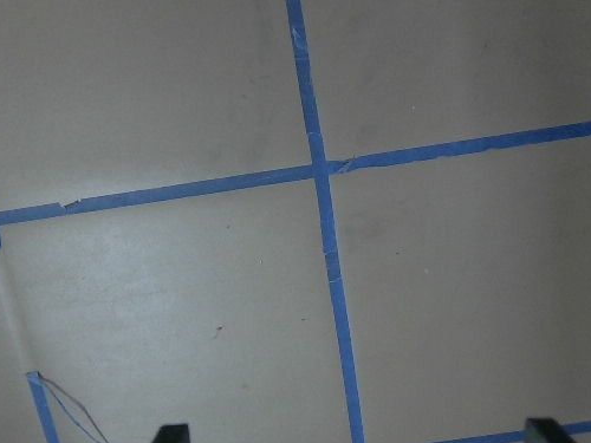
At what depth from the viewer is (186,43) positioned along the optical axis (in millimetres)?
381

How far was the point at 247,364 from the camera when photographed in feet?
1.415

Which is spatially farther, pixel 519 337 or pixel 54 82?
pixel 519 337

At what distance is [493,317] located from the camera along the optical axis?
41.8 cm

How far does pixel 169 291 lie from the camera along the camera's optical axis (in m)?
0.420

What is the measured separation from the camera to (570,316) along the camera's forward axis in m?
0.416

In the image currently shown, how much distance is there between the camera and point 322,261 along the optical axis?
41.2 cm

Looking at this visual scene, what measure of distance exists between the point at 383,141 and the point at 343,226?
0.068m

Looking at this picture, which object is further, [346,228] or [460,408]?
[460,408]

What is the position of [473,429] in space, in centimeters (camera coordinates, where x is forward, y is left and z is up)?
(43.9, -14.5, -16.9)

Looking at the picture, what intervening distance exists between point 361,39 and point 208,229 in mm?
173

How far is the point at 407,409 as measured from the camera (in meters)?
0.436

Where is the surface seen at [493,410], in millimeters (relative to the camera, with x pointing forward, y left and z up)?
(435, -160, -153)

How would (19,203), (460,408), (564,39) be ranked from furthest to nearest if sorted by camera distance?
(460,408) > (19,203) > (564,39)

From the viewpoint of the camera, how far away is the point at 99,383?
438mm

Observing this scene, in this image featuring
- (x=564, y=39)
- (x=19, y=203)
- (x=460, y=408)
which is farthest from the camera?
(x=460, y=408)

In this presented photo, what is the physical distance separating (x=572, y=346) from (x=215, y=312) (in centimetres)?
28.0

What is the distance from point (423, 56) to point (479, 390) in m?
0.261

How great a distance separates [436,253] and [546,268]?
0.085 m

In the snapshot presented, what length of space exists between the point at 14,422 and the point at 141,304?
15.0 centimetres

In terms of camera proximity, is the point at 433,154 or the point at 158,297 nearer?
the point at 433,154

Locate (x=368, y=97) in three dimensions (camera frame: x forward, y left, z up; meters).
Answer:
(0.385, -0.051, 0.087)

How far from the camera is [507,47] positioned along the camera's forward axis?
37.5 cm
